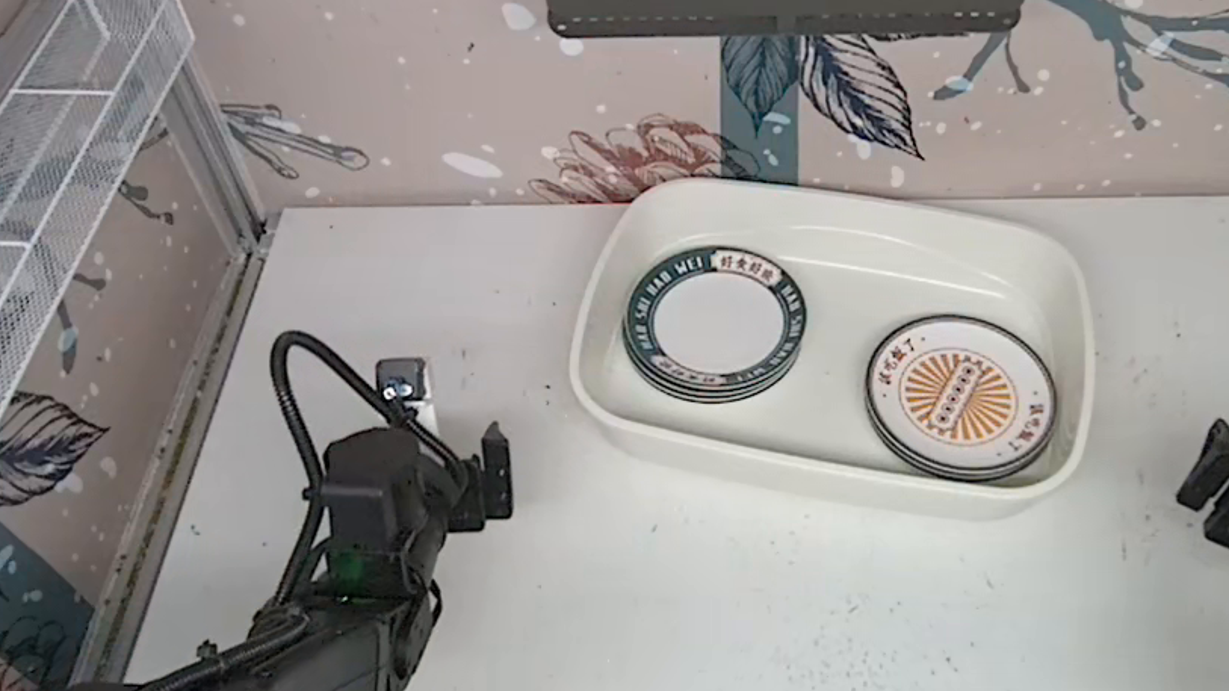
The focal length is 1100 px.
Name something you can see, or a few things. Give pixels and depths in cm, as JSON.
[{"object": "green rim plate", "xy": [717, 322], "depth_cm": 110.6}]
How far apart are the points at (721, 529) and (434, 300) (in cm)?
41.2
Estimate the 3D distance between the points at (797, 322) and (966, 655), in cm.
35.1
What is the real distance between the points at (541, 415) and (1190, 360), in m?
0.650
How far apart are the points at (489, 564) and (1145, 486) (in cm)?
60.6
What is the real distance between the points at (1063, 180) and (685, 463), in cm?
59.6
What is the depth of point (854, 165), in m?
1.236
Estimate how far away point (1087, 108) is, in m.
1.183
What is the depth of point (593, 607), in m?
0.933
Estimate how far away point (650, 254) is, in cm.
116.4
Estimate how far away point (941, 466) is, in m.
0.995
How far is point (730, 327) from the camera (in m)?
1.104
